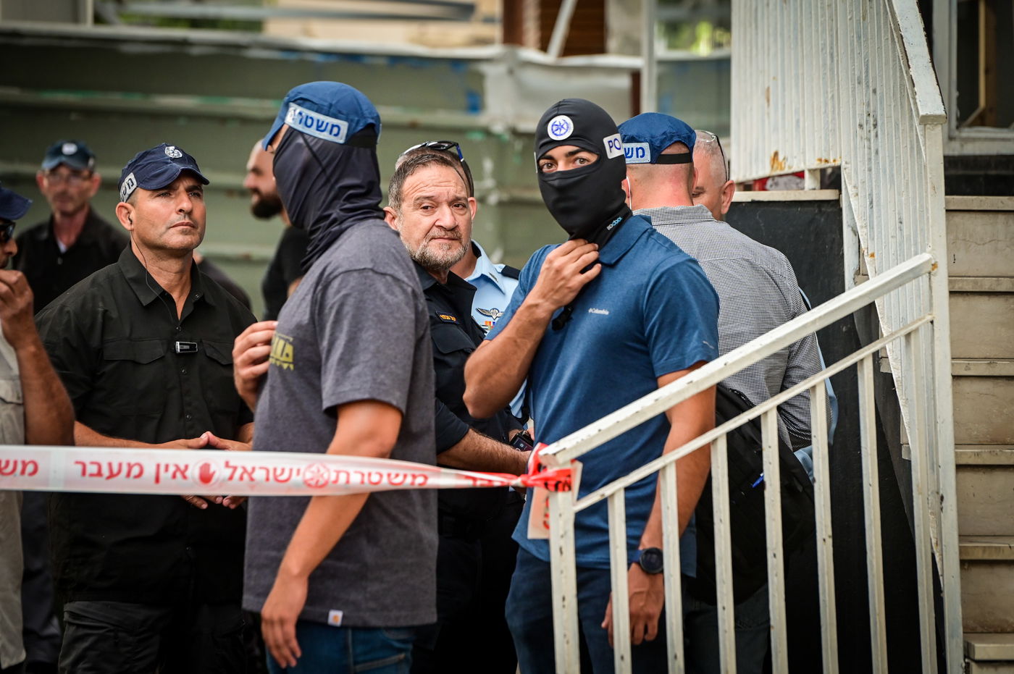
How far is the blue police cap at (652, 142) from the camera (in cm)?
1060.0
